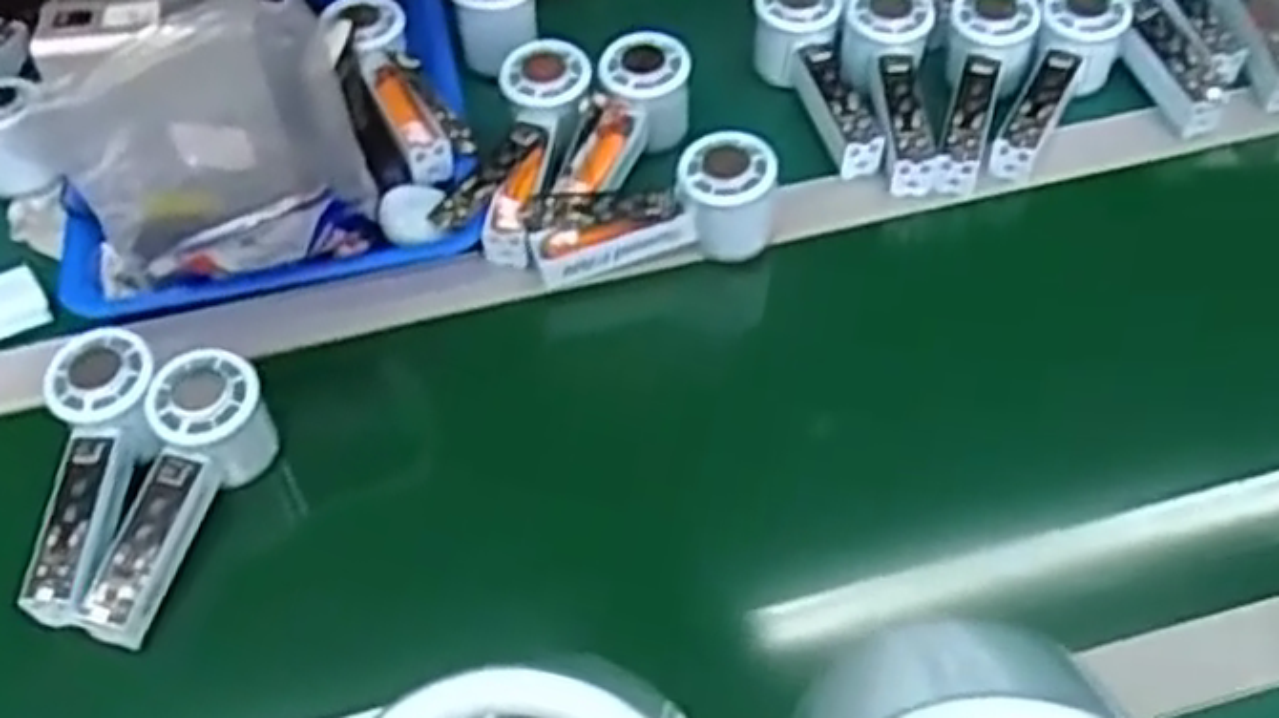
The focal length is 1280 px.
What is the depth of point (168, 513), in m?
0.628
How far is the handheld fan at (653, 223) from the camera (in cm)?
76.7
